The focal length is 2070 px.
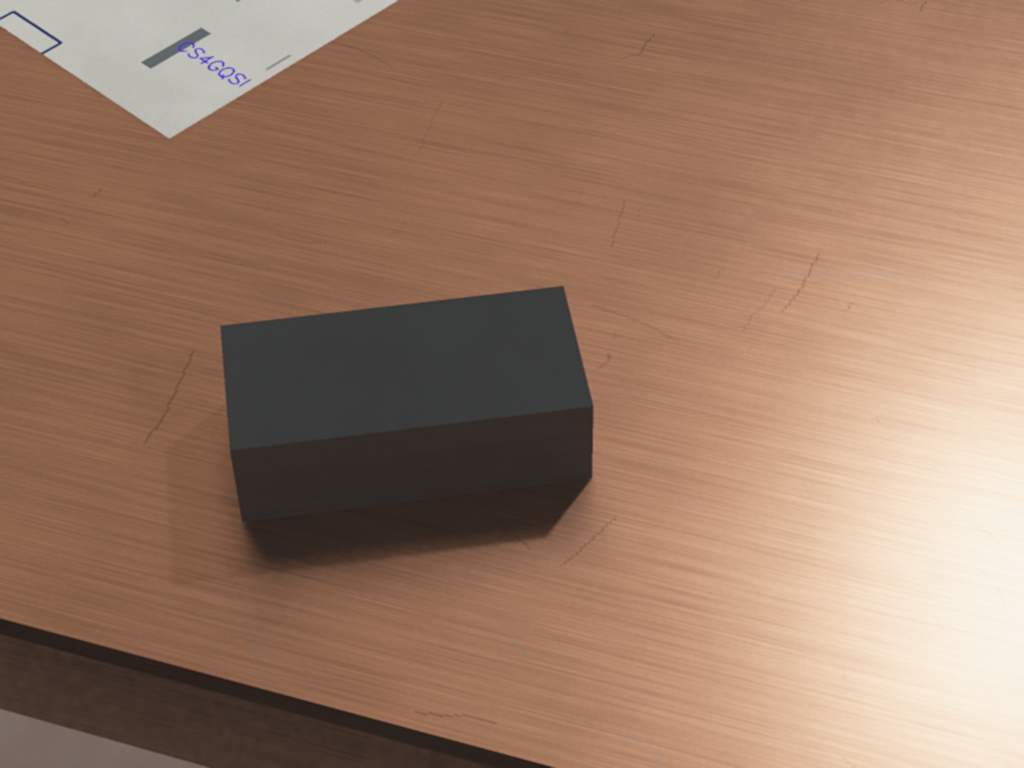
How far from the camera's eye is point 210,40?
1.644 feet

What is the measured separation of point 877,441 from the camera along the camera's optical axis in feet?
1.333

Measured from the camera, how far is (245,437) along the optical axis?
1.253ft

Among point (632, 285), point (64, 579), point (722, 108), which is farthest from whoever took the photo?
point (722, 108)

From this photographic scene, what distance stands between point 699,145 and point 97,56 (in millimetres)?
147

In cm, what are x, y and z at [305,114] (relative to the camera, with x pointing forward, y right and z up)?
(48.1, -4.8, 6.3)

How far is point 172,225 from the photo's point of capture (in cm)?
45.4

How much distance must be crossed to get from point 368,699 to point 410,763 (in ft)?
0.044

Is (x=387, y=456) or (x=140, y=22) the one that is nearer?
(x=387, y=456)

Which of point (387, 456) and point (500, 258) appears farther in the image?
point (500, 258)

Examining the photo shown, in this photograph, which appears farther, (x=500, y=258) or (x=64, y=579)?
(x=500, y=258)

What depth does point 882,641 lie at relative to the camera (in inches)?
14.66

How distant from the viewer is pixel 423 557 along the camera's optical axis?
388 millimetres

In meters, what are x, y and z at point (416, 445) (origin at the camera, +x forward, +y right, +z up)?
(0.387, -0.018, -0.012)

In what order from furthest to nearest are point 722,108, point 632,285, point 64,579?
point 722,108 > point 632,285 > point 64,579

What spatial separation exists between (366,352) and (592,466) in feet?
0.160

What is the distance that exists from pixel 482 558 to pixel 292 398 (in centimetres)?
4.7

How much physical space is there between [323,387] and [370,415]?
0.039 ft

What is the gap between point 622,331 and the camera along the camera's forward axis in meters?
0.429

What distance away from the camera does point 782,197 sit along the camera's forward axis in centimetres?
45.8

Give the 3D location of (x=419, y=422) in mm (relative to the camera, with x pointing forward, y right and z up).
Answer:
(384, -17, -7)

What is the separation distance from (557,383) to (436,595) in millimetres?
46

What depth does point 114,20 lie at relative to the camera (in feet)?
1.664
